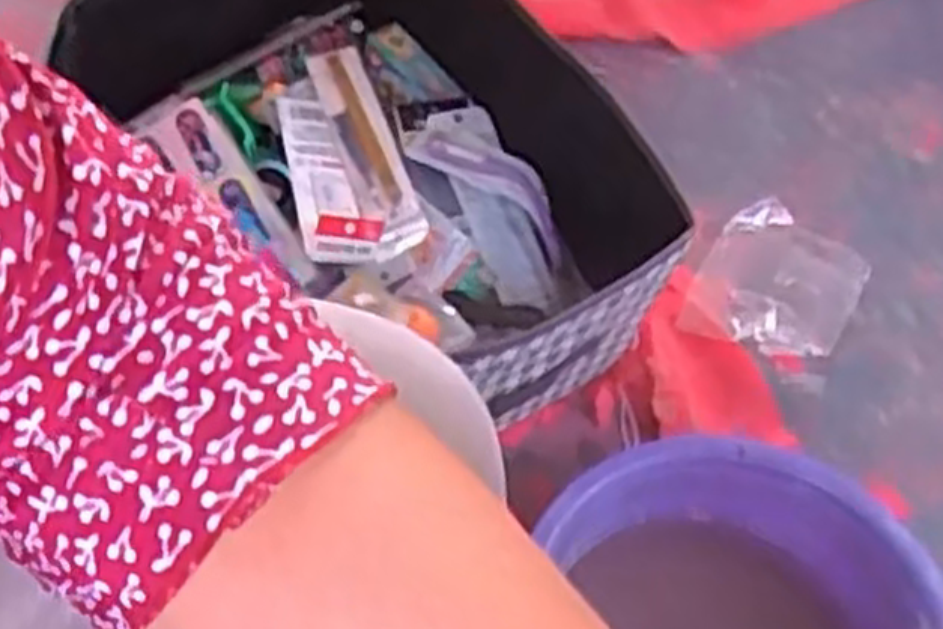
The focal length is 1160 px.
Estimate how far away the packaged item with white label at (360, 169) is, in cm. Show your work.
Edges: (308, 54), (392, 262)
Real size ≈ 18.1 cm
Size in the image = sqrt((392 - 308)^2 + (262 - 54)^2) = 224 px
Depth = focal length * real size / size in the image = 1160 * 18.1 / 224 = 93.7 cm
